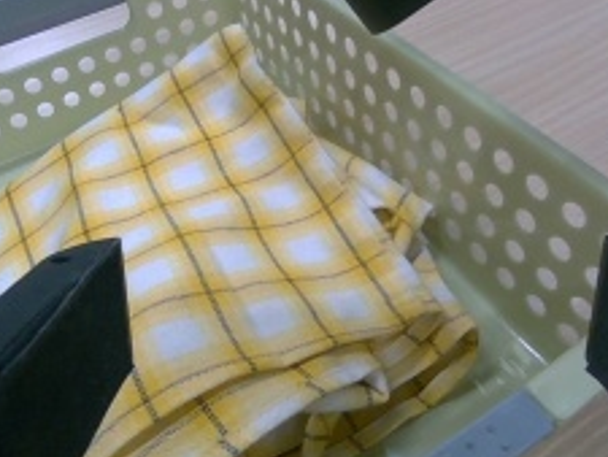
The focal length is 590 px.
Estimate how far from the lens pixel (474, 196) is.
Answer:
21.4 cm
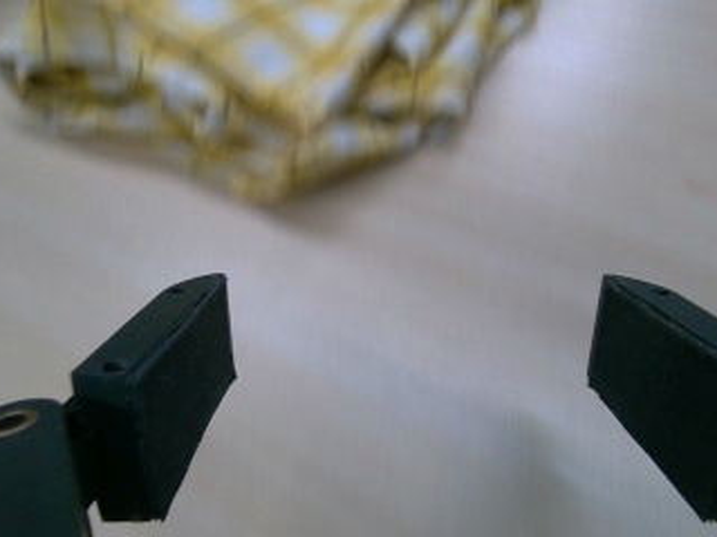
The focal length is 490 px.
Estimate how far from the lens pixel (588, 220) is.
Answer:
16.1 cm
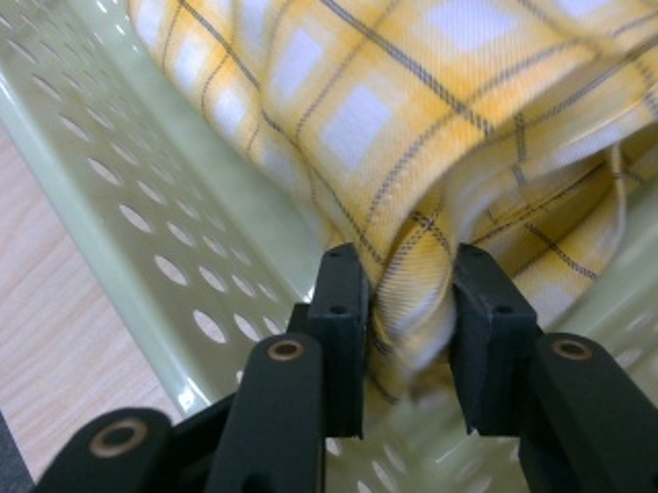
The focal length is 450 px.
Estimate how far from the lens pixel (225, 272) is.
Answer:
12.0 cm
